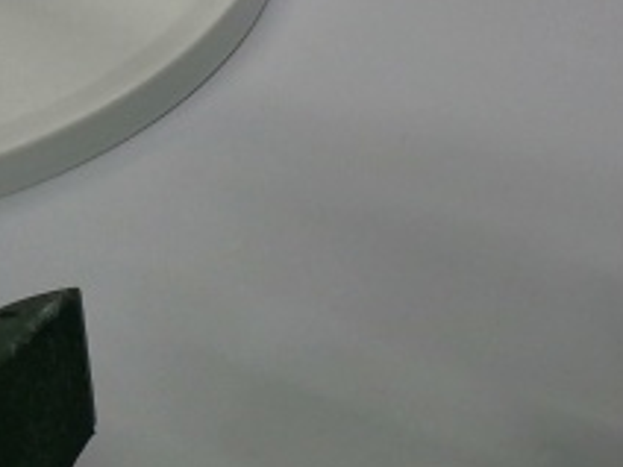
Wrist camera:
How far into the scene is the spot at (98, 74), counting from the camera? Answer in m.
Roughly 0.157 m.
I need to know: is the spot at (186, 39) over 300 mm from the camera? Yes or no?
no
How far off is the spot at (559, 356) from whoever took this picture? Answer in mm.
Close to 120 mm.
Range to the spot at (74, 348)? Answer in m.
Roughly 0.075 m from the viewpoint.
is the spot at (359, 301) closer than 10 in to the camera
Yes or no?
yes
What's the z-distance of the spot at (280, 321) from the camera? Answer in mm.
I'd say 127 mm.
